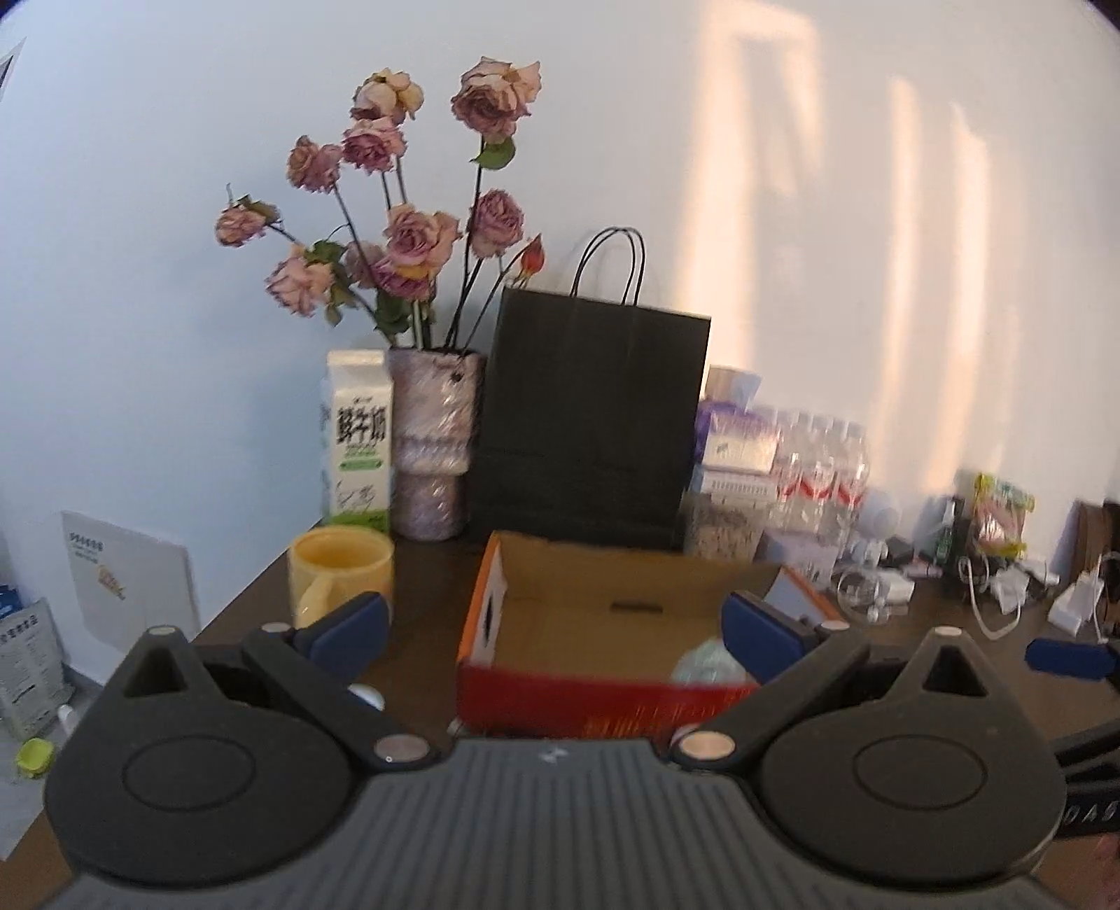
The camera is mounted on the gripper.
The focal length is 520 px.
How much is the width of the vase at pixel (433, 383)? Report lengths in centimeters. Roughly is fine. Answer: 10
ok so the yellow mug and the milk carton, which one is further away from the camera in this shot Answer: milk carton
